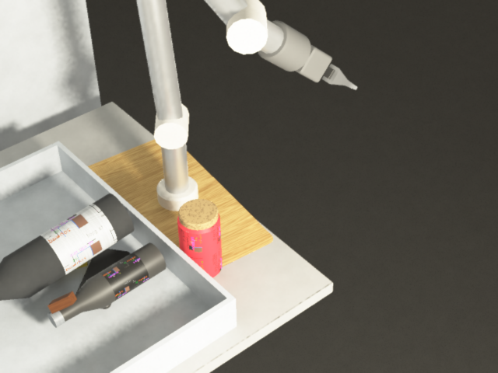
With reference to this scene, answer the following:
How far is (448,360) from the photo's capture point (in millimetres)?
2654

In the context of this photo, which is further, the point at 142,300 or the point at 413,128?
the point at 413,128

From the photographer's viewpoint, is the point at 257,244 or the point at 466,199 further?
the point at 466,199

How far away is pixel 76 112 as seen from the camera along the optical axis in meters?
2.203

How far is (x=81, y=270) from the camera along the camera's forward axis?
1.718 m

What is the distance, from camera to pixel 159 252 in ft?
5.432

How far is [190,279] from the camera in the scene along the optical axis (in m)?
1.656

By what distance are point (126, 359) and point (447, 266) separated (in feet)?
5.392

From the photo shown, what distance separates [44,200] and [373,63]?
2303 millimetres

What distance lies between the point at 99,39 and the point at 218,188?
2.341 m

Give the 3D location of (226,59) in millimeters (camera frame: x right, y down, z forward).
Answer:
(-102, -563, 3913)

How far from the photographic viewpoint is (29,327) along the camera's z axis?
63.42 inches

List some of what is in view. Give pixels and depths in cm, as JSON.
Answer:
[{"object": "block", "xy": [62, 302], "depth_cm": 154.9}]

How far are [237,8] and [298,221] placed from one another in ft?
5.757

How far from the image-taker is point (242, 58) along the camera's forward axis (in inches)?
154.19

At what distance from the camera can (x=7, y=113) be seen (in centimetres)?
206.8

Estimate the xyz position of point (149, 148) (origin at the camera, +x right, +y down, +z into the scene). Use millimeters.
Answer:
(-227, -86, 2006)

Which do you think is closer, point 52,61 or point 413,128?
point 52,61
